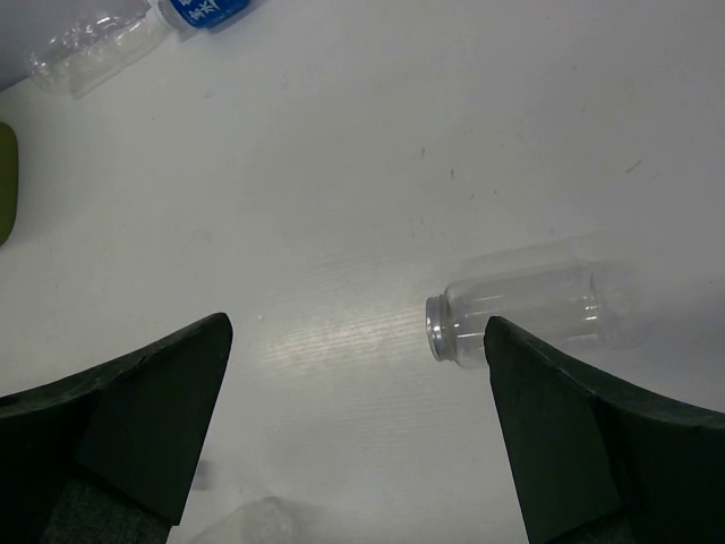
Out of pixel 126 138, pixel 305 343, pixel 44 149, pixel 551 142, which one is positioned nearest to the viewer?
pixel 551 142

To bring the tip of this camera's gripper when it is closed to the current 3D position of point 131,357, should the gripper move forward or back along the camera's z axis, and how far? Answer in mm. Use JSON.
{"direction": "back", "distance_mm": 44}

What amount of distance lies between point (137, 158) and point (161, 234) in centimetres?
10.8

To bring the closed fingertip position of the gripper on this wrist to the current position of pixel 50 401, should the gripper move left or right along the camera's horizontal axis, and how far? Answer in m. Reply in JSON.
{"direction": "left", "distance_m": 0.050}

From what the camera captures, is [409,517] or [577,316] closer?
[577,316]

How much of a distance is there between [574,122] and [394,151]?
160 mm

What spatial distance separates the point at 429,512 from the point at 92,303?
1.510 feet

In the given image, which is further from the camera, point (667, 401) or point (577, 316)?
point (577, 316)

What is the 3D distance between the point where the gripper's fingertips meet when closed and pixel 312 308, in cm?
29.8

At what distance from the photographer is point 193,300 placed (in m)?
0.492

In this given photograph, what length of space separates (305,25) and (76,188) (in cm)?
36.5

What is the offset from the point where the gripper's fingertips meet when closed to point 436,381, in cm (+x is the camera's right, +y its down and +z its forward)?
(6.3, 8.1, 24.4)

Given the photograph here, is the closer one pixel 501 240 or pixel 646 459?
pixel 646 459

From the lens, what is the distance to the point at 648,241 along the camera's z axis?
13.72 inches

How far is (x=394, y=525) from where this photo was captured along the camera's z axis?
393 millimetres

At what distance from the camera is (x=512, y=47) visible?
400 mm

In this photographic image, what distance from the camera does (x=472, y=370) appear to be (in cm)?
38.4

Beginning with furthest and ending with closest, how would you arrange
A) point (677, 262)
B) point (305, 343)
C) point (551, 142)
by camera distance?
point (305, 343)
point (551, 142)
point (677, 262)

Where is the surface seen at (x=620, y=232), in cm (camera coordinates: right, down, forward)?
(20.0, -2.9, 35.6)

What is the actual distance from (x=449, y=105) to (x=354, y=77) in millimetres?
107

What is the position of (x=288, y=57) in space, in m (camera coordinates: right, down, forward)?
(-0.092, -0.231, 0.483)

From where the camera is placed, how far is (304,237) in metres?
0.453

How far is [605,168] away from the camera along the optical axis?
0.364 metres

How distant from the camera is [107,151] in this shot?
22.17 inches

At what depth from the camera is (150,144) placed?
1.767 feet

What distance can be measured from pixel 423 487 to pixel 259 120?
1.327 ft

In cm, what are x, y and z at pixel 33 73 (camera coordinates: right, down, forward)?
(-48.0, -27.7, 62.3)
